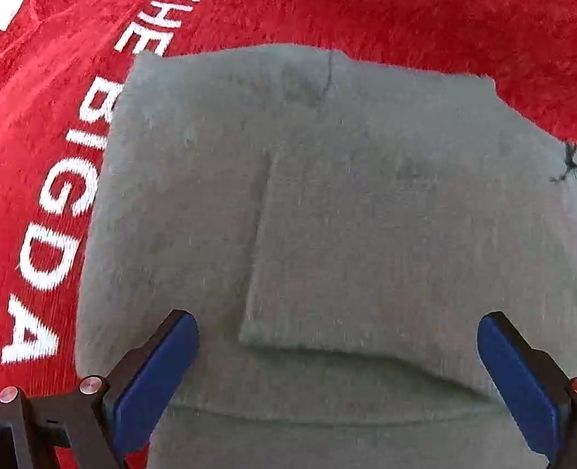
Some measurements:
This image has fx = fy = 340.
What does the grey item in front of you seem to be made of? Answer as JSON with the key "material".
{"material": "fabric"}
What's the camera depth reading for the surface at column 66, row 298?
The camera is 5.2 in from the surface at column 66, row 298.
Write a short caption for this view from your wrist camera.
Grey folded fabric on lettered red cloth
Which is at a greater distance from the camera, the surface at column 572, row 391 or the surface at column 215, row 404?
Probably the surface at column 215, row 404.
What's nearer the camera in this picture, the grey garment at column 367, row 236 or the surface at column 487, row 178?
The grey garment at column 367, row 236, it seems.
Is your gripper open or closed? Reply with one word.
Open
